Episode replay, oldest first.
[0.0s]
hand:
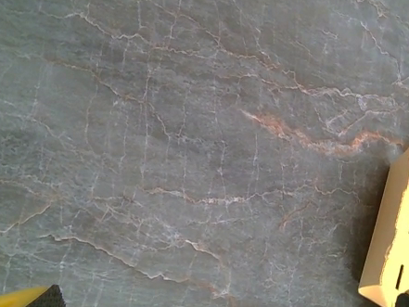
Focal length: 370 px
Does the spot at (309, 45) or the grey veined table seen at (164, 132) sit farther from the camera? The spot at (309, 45).
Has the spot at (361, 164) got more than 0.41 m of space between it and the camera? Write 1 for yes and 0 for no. 0
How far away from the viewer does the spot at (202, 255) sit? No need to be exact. 0.20 m.
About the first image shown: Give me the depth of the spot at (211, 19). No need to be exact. 0.20 m.
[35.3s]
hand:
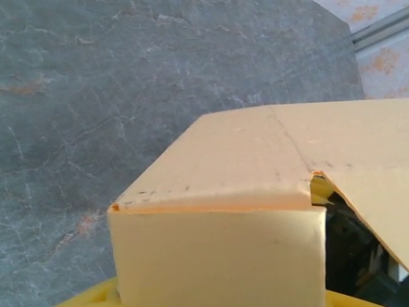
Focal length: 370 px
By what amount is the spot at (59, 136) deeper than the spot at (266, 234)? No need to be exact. 0.20 m.
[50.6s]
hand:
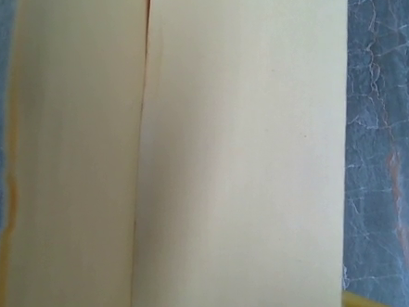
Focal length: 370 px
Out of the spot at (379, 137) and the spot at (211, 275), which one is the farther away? The spot at (379, 137).
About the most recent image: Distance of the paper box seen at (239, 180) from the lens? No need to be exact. 0.06 m.
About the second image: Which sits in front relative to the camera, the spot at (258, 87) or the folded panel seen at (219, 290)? The folded panel seen at (219, 290).
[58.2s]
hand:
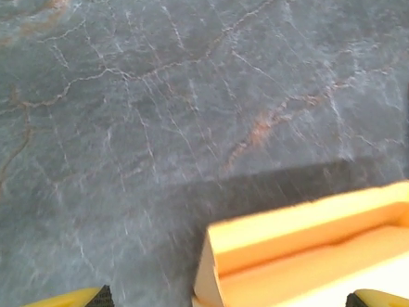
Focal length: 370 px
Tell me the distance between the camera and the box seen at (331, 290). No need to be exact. 0.15 m.
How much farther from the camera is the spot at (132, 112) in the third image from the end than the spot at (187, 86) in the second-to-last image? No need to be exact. 0.24 m.
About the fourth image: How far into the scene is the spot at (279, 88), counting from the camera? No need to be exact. 0.21 m.
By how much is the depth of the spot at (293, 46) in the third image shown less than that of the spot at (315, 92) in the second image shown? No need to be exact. 0.48 m.
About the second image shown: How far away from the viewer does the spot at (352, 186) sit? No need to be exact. 0.07 m.
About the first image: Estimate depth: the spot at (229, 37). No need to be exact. 0.21 m.
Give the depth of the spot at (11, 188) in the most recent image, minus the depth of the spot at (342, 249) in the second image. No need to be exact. -0.03 m.
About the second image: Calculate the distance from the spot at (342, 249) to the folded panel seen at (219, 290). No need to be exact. 0.13 m.
